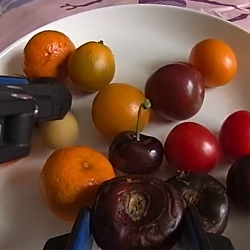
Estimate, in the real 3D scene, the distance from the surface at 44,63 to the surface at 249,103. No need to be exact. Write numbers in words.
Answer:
fifteen centimetres
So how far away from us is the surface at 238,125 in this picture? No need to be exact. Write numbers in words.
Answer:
fifteen centimetres
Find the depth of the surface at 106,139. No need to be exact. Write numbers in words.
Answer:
nineteen centimetres
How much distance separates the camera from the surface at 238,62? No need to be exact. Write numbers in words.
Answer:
twenty-one centimetres
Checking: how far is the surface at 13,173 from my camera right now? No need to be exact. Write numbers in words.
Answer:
eighteen centimetres
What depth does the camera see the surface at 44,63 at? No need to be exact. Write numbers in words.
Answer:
twenty centimetres
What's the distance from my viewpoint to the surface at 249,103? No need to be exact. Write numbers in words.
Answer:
nineteen centimetres
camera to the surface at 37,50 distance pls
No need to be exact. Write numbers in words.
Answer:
twenty centimetres
